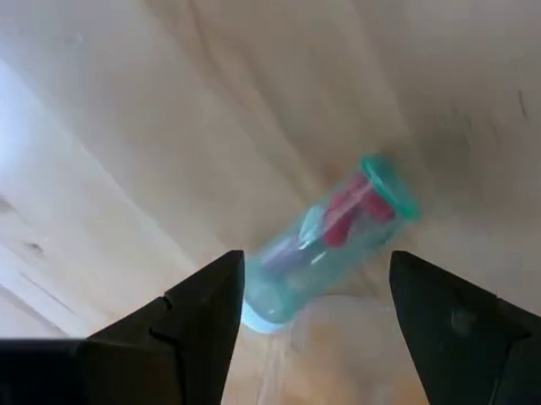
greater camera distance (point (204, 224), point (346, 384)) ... point (346, 384)
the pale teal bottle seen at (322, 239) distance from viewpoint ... 4.4 inches
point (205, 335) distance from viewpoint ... 2.8 inches
